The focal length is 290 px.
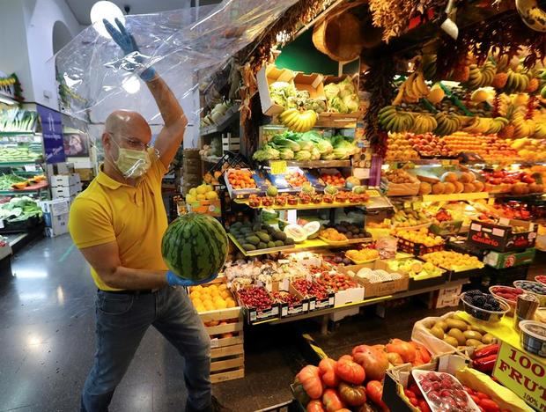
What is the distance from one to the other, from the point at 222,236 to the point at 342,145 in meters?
2.76

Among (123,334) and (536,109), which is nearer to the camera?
(123,334)

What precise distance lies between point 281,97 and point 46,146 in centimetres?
708

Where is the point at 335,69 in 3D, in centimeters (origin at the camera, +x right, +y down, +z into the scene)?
(90, -194, 418)

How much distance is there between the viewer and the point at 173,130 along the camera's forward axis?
5.70ft

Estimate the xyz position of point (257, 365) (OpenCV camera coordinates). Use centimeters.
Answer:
(-14, 147, 270)

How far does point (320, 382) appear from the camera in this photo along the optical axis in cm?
168

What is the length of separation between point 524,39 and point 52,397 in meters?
5.07

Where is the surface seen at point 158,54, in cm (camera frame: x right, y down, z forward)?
(-51, -68, 132)

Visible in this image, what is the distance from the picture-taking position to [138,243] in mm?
1655

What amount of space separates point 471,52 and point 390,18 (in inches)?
68.9

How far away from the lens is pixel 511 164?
5.48 m

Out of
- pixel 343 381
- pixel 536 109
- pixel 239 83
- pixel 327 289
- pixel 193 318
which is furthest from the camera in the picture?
pixel 536 109

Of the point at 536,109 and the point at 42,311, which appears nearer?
the point at 42,311

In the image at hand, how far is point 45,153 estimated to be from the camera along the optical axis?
23.6 feet

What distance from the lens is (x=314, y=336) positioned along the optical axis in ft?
10.2

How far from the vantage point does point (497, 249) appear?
12.7 feet

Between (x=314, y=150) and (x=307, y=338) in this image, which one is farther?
(x=314, y=150)

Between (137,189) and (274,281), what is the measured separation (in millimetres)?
1650

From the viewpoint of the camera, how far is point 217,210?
375cm

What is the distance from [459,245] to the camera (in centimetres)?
407

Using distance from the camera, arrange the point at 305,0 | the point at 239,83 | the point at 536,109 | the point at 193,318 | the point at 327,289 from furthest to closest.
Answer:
the point at 536,109 > the point at 239,83 > the point at 327,289 > the point at 305,0 > the point at 193,318

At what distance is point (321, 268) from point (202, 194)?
177cm
